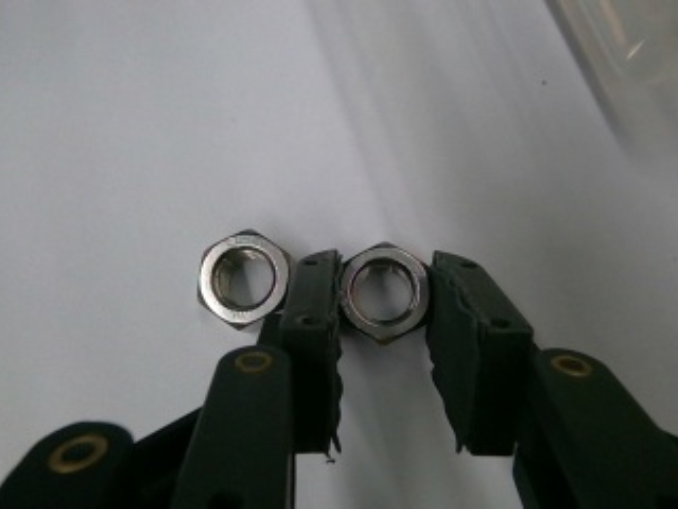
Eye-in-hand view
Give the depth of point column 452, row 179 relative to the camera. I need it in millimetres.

About 121 mm.

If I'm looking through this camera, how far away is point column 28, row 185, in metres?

0.128 m from the camera.

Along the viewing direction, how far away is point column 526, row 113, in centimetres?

The camera is 12.4 cm from point column 526, row 113.

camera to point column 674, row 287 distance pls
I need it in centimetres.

About 11.2 cm.

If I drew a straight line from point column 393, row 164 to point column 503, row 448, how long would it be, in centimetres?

About 7.5 cm.

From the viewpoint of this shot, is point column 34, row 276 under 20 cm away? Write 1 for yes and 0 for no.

1

